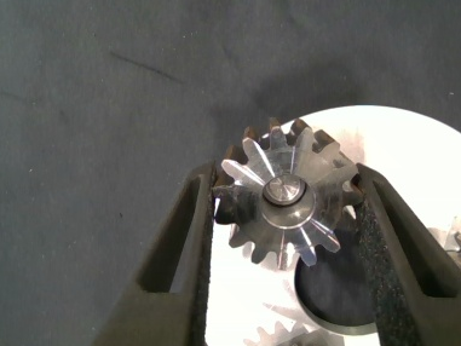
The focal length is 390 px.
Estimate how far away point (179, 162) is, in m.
0.162
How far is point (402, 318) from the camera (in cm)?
8.0
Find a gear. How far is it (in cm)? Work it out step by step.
Location: (289, 194)
Edge pixels: (257, 261), (312, 131)
Size in the image = √((312 − 257)² + (261 − 131)²) = 141 px
Real size ≈ 4.1 cm
Distance = focal length × real size ÷ size in the image = 390 × 4.1 ÷ 141 = 11.3 cm
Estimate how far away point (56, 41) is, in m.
0.155
